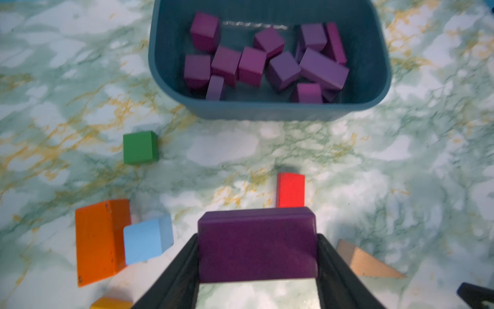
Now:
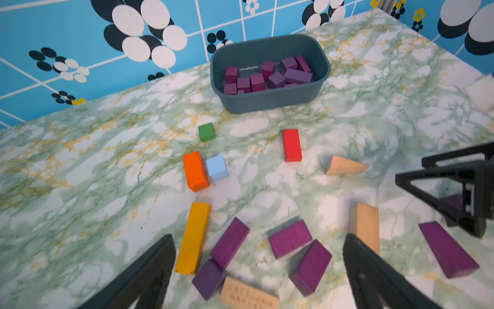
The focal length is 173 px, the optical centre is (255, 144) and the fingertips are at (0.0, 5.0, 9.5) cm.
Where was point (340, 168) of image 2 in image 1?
[365, 274]
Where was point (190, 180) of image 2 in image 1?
[83, 273]
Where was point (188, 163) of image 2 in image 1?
[86, 232]
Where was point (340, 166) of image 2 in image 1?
[364, 273]
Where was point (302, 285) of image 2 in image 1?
out of view
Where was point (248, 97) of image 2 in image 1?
[227, 106]
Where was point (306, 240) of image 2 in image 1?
out of view
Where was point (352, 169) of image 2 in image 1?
[379, 275]
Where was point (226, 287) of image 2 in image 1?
out of view
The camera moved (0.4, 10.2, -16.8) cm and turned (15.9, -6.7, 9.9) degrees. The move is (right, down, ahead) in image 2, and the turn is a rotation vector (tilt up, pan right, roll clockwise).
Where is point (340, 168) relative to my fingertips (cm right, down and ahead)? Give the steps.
Same point in image 1: (365, 274)
Lens distortion: small
Corrected for the turn = (365, 274) rotated by (-15.9, 6.7, -9.9) degrees = (476, 360)
Disparity in y = 360 - 168 = 192 px
Pixels from centre = 360 - 144 = 216 px
Depth = (focal length × move down - pixels from centre × move ahead) / disparity = (173 × 10.2 - 216 × (-16.8)) / 192 = (1764.6 - (-3628.8)) / 192 = 5393.4 / 192 = 28.1 cm
Right of the camera ≈ 13.8 cm
Down from the camera ≈ 3.5 cm
From the fingertips = (right, down, depth) - fingertips = (13.8, 3.5, 28.1) - (0.0, 5.0, 9.5) = (13.8, -1.5, 18.6) cm
Between the fingers? no
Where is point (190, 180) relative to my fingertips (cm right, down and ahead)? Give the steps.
Same point in image 1: (83, 273)
Lens distortion: small
Corrected for the turn = (83, 273) rotated by (-15.9, 6.7, -9.9) degrees = (106, 383)
Disparity in y = 383 - 180 = 203 px
Pixels from centre = 383 - 144 = 239 px
Depth = (focal length × move down - pixels from centre × move ahead) / disparity = (173 × 10.2 - 239 × (-16.8)) / 203 = (1764.6 - (-4015.2)) / 203 = 5779.8 / 203 = 28.5 cm
Right of the camera ≈ -10.7 cm
Down from the camera ≈ 5.5 cm
From the fingertips = (right, down, depth) - fingertips = (-10.7, 5.5, 28.5) - (0.0, 5.0, 9.5) = (-10.7, 0.5, 19.0) cm
Between the fingers? no
